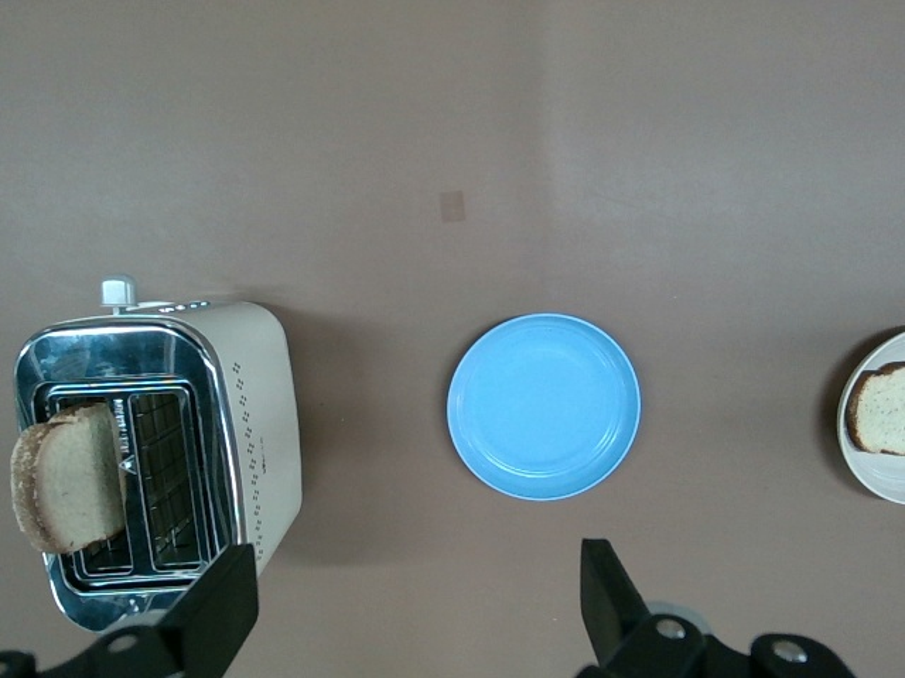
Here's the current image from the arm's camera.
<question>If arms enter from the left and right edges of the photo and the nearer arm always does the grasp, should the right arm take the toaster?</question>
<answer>no</answer>
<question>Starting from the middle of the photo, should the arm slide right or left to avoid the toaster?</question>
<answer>right</answer>
